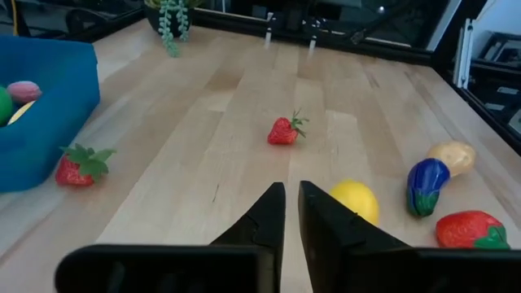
Input: If the lemon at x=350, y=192 should be pushed away from the eggplant, do the fingers go on its left or right side in the camera image?
Output: right
Input: Which side of the eggplant is the inner side, facing the lemon, in the image, right or left?
Output: left
